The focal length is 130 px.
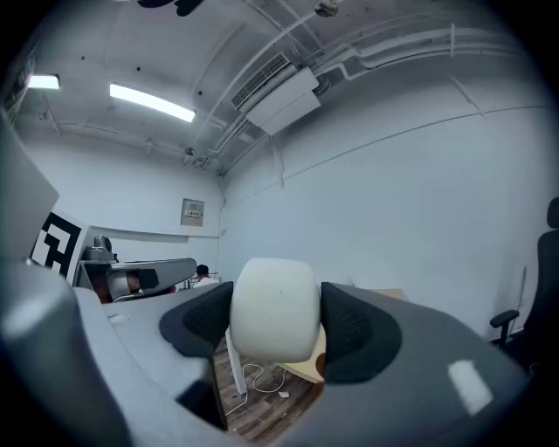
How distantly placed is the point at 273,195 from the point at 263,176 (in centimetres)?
46.0

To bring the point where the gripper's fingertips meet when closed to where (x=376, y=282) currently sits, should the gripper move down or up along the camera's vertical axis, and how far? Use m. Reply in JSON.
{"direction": "down", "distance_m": 0.505}

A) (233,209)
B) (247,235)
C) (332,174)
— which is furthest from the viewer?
(233,209)

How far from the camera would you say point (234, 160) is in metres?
2.673

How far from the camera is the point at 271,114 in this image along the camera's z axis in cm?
153.1

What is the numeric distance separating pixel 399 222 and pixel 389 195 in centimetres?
26.5

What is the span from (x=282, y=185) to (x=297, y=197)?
33.9 cm

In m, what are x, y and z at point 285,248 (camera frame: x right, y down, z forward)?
(0.072, 0.358, 1.699)

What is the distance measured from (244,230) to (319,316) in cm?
230.8

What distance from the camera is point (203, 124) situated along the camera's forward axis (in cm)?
171.9

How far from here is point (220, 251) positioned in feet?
9.066

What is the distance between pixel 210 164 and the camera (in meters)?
2.700

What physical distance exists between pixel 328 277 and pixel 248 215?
1.622 m

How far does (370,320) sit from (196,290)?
88 mm

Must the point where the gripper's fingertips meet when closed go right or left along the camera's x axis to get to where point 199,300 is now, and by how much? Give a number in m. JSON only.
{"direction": "left", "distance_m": 0.033}

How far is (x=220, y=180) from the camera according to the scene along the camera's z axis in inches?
120.34

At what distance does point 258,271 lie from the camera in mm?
83

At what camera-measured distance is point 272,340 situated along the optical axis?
6.2 centimetres

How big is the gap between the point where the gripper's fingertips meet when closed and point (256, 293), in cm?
3.5

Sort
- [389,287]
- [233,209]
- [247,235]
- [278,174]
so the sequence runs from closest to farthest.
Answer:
1. [389,287]
2. [278,174]
3. [247,235]
4. [233,209]

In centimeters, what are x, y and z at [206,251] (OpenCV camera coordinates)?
(-158.4, 67.0, 261.5)

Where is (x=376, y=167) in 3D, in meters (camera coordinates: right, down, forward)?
(0.972, -0.539, 1.095)

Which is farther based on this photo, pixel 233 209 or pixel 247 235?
pixel 233 209

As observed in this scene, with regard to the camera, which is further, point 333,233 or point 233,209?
point 233,209

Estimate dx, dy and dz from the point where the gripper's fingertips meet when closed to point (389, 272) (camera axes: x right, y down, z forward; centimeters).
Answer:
(97.6, 40.3, 81.2)

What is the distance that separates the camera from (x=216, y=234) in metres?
2.829

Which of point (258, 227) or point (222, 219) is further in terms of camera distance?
point (222, 219)
